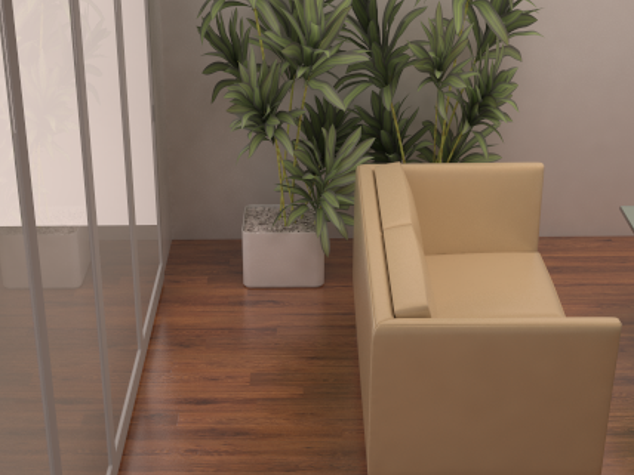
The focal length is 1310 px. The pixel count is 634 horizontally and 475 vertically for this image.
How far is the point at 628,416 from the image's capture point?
5640 mm

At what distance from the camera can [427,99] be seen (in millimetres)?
7277

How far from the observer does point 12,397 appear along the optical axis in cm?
332

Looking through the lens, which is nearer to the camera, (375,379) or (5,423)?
(5,423)

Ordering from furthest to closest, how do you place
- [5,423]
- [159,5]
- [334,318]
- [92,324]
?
[159,5] > [334,318] > [92,324] > [5,423]

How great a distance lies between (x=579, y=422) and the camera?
4.76m

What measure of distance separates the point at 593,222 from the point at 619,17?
1.13m

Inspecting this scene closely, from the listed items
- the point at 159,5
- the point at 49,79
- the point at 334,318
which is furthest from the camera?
the point at 159,5

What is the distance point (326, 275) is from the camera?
278 inches

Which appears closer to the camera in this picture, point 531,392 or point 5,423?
point 5,423

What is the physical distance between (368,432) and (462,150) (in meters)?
2.65

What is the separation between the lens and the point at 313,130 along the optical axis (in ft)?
22.7

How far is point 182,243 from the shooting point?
7.50 m

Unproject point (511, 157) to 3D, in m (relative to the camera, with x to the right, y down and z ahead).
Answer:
(1.06, -0.42, 7.40)

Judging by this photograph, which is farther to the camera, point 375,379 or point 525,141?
point 525,141

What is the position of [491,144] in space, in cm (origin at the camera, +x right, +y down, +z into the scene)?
(94, -49, 737)

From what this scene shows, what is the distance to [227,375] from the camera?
5984 mm

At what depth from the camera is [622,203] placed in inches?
295

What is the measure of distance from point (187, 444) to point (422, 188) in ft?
5.60

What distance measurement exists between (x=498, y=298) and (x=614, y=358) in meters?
1.12

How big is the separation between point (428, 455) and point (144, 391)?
1.57m

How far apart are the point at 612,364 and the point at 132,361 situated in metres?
2.11

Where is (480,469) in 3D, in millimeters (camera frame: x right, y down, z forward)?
(606, 858, 4828)
